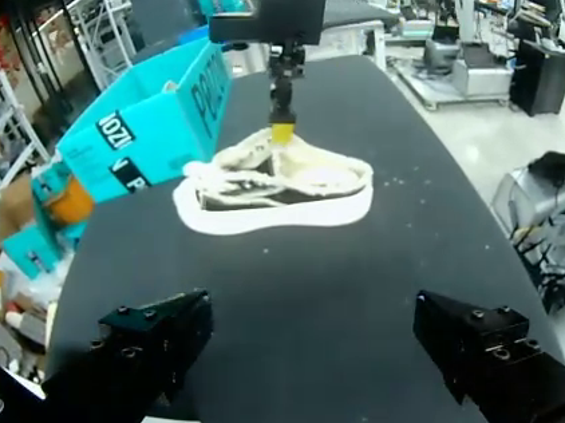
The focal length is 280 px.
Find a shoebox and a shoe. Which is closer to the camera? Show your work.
Shoebox: pixel (153, 122), depth ≈ 38.2 cm
Shoe: pixel (260, 184), depth ≈ 28.9 cm
Depths: 28.9 < 38.2
Answer: shoe
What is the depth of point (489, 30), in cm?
189.3
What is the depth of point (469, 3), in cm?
148.3
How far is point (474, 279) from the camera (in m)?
0.26
